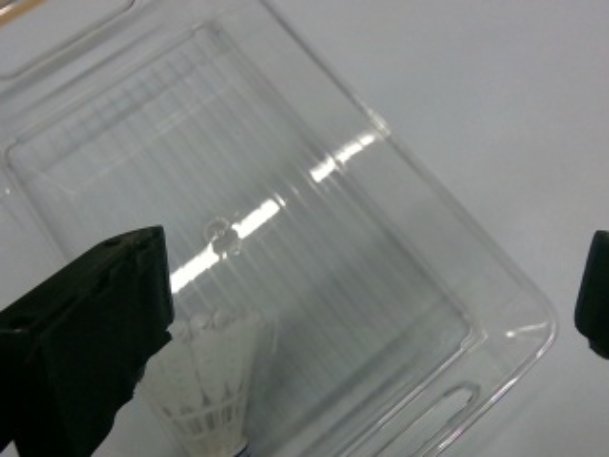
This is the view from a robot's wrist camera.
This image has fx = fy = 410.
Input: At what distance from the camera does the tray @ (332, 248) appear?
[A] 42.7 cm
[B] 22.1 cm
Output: B
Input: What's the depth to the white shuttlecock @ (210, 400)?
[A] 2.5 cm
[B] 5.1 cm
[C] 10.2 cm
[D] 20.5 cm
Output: D
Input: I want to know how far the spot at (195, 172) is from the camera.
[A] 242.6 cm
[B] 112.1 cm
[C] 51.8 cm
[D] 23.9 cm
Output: D
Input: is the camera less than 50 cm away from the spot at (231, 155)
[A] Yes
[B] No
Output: A
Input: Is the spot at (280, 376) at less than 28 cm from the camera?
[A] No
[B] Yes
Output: B
